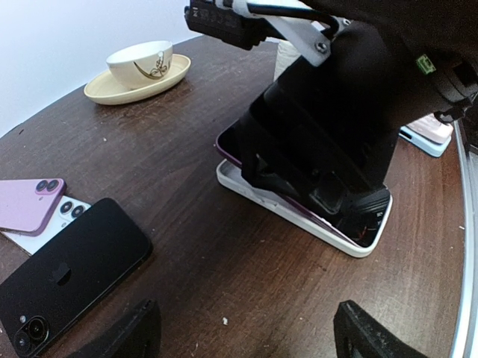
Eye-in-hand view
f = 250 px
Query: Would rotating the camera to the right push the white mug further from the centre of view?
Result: Yes
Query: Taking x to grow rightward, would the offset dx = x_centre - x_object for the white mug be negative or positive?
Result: Positive
